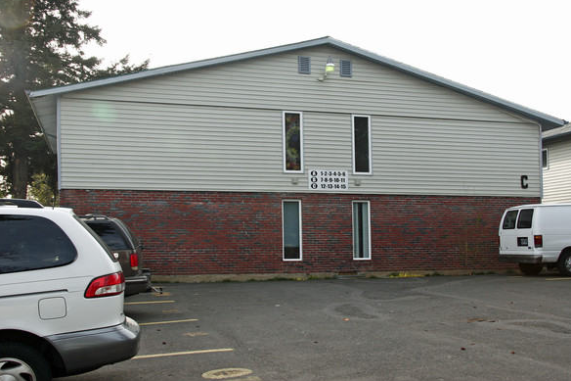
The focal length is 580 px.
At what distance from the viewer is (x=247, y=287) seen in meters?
15.4

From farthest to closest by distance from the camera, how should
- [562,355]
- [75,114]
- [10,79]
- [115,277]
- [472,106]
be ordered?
1. [10,79]
2. [472,106]
3. [75,114]
4. [562,355]
5. [115,277]

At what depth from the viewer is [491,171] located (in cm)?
2049

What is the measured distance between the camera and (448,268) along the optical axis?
1974 cm

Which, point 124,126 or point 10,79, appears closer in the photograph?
point 124,126

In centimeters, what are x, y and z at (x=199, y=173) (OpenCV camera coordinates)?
(-258, -50, 1746)

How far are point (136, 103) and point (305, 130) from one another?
17.4 ft

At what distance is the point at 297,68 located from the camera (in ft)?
61.2

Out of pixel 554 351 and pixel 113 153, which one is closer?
pixel 554 351

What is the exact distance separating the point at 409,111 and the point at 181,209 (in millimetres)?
8382

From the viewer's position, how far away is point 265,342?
800 cm

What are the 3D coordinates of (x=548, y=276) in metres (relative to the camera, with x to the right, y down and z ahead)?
(7.85, 2.57, 17.38)

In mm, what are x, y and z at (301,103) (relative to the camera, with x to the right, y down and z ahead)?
(518, -2796, 18570)

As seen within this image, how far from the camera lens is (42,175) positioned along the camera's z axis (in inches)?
1359

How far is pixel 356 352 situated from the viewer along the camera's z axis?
725 centimetres

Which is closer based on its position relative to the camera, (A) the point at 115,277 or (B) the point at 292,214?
(A) the point at 115,277

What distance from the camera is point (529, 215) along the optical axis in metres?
17.3

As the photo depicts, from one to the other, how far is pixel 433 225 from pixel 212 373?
14.6 m

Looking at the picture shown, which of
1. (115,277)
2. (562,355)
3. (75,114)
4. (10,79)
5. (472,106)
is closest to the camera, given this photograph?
(115,277)

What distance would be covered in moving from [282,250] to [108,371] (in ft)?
38.3

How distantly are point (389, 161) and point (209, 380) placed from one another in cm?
1427

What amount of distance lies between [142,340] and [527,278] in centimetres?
1262

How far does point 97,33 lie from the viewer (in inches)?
1533
